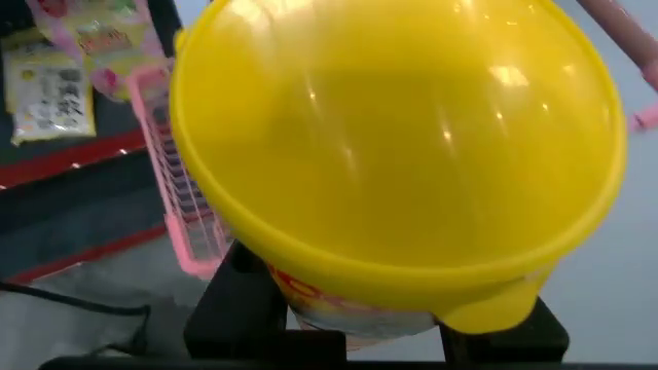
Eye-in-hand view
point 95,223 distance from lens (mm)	965
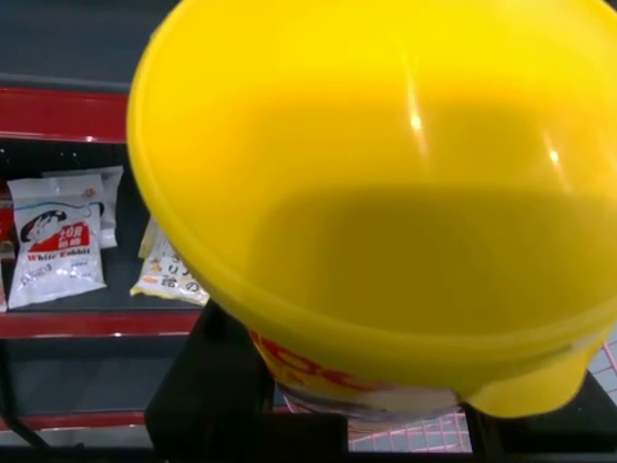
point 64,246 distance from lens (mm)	693
